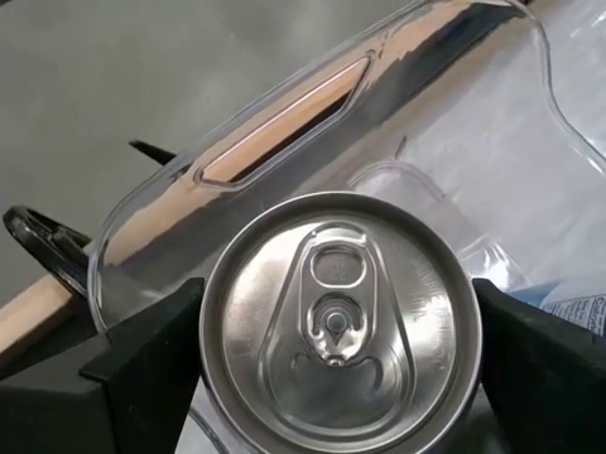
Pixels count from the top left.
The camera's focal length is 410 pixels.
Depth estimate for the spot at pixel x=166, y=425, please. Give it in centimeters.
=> 8
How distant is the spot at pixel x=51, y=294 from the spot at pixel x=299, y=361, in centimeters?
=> 17
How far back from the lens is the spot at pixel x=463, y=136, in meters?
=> 0.24
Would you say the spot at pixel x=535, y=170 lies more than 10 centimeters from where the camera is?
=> yes
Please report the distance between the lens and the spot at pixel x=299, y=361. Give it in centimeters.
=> 9
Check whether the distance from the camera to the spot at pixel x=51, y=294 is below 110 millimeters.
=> no
